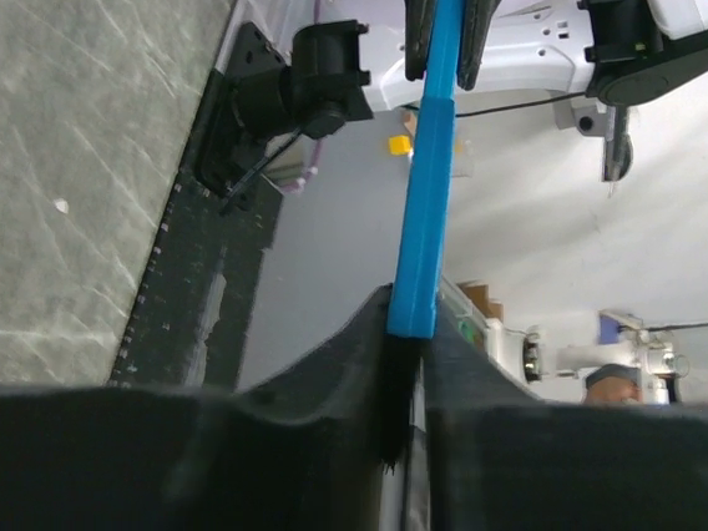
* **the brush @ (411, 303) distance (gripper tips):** 4 cm
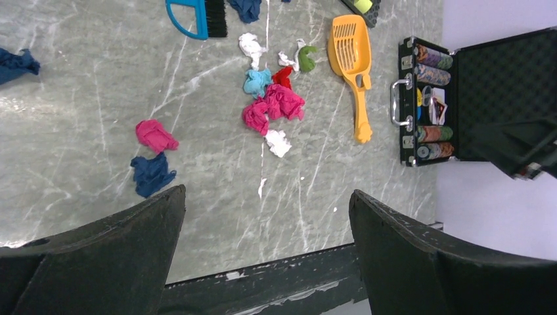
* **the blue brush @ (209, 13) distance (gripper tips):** 33 cm
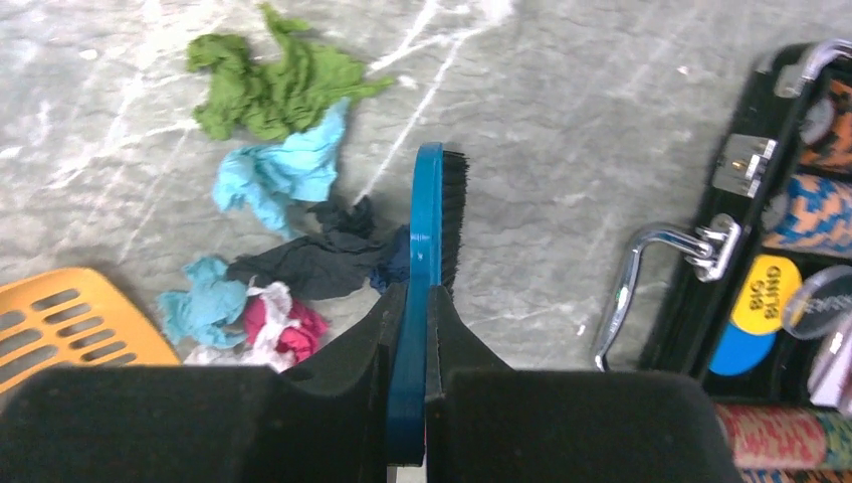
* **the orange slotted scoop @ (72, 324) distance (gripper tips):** 18 cm
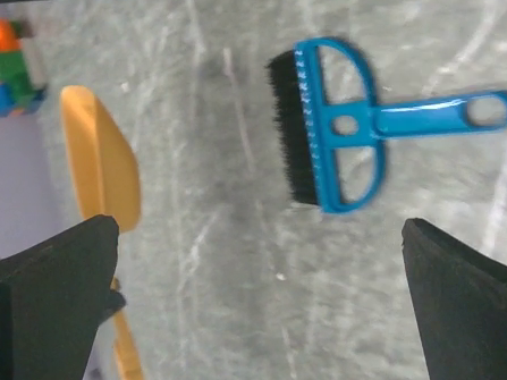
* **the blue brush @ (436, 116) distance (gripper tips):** 14 cm
